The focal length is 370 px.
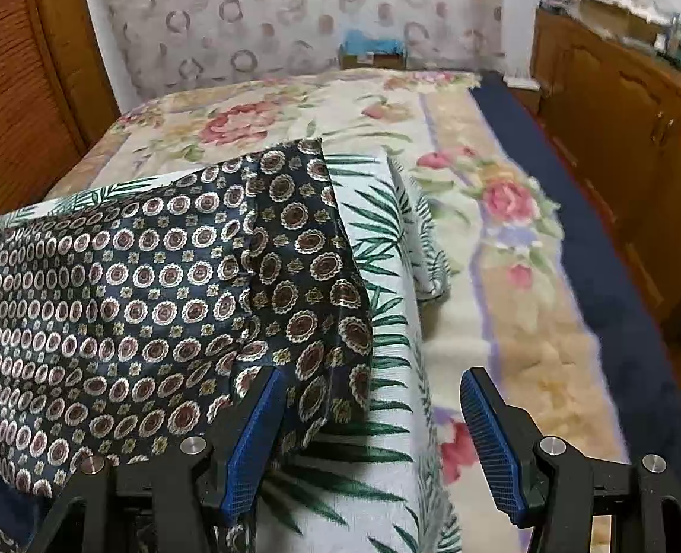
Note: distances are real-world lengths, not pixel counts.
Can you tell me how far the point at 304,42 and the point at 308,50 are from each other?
51 mm

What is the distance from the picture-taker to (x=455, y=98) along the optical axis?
1041 millimetres

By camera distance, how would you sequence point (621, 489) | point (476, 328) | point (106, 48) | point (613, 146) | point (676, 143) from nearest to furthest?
1. point (621, 489)
2. point (476, 328)
3. point (676, 143)
4. point (613, 146)
5. point (106, 48)

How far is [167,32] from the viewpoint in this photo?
163.5cm

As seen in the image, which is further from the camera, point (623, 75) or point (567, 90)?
point (567, 90)

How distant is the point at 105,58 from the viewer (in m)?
1.635

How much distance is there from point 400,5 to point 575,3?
86.8 cm

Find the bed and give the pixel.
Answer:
[518,304]

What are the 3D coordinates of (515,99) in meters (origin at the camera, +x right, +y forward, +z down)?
(0.553, 1.033, -0.580)

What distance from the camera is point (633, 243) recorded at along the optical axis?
3.438 feet

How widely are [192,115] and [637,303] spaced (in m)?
1.390

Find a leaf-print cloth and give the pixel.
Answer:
[352, 500]

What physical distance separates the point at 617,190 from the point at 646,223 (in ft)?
0.676

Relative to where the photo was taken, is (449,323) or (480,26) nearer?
(449,323)

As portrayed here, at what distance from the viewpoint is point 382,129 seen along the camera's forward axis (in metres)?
0.928

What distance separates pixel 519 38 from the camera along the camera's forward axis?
156.8 cm

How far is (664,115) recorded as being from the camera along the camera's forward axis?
0.746 meters

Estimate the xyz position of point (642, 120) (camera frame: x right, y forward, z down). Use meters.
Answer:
(0.977, 0.865, -0.532)

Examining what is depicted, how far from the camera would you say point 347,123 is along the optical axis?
38.57 inches
